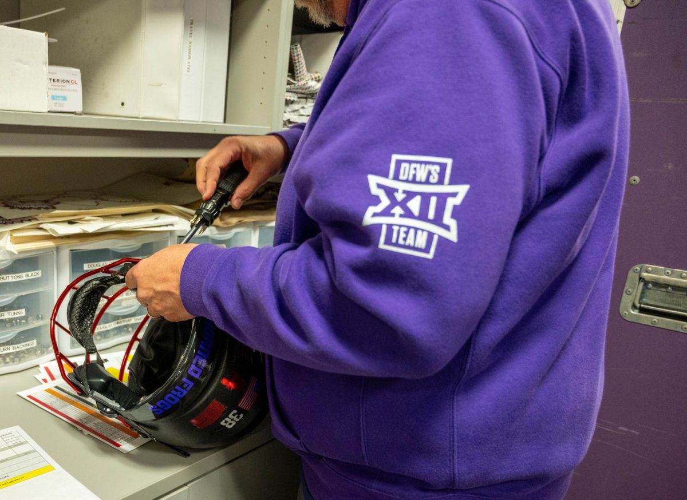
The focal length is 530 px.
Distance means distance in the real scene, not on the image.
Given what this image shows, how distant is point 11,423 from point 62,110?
563 millimetres

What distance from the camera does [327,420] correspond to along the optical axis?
674mm

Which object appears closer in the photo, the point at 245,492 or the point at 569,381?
the point at 569,381

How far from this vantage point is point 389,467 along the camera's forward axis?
647 mm

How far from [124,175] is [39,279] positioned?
55 cm

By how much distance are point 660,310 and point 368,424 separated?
115 centimetres

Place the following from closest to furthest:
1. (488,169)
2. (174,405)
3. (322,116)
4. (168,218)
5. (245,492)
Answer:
(488,169) < (322,116) < (174,405) < (245,492) < (168,218)

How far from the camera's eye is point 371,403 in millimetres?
631

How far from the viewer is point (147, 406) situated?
0.75m

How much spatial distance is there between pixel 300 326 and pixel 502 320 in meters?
0.21

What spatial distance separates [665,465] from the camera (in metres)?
1.47

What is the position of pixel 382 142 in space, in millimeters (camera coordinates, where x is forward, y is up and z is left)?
(491, 99, -36)

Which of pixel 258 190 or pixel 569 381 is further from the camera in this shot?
pixel 258 190

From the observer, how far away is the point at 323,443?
2.25 ft

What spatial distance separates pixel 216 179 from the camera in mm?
1006

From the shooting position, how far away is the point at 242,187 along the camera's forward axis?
3.39 ft

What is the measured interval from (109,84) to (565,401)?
108 centimetres

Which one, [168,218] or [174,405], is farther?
[168,218]

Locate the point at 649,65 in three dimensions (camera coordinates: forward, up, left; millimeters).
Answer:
(1381, 478, -792)

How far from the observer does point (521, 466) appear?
0.64 metres

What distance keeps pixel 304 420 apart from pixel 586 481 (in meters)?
1.27

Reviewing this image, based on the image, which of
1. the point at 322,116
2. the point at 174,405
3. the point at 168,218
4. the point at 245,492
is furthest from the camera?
the point at 168,218

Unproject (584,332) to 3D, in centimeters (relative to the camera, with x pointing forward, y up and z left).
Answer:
(65, -10, -30)
